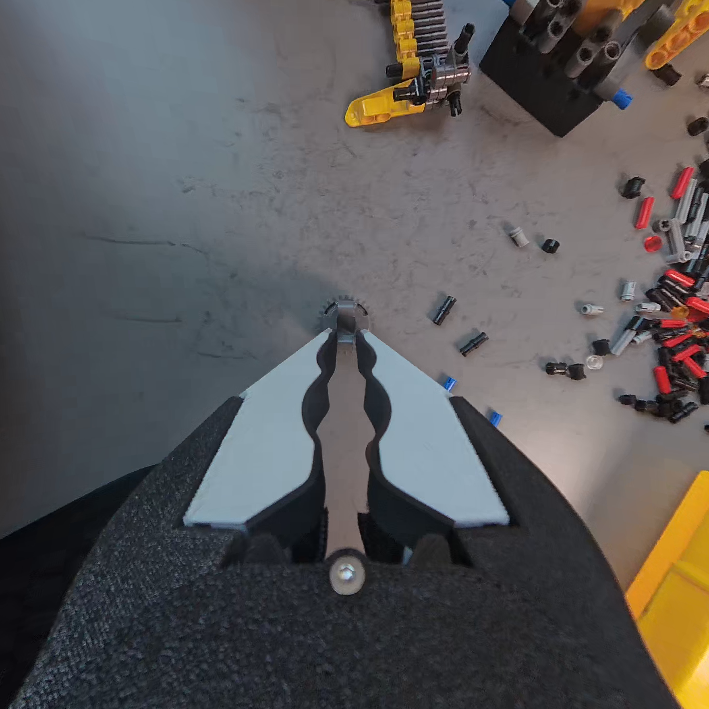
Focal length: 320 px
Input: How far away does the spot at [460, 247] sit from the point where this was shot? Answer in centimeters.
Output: Looks like 17.4cm.
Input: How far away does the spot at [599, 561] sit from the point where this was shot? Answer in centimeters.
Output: Looks like 5.7cm.
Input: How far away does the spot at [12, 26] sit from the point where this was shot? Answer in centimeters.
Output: Looks like 14.6cm.
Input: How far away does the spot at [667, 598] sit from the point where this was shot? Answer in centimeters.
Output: Looks like 16.4cm.
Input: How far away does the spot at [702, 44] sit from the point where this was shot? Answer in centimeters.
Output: Looks like 17.9cm.
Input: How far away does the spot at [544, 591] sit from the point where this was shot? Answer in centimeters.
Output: Looks like 5.2cm.
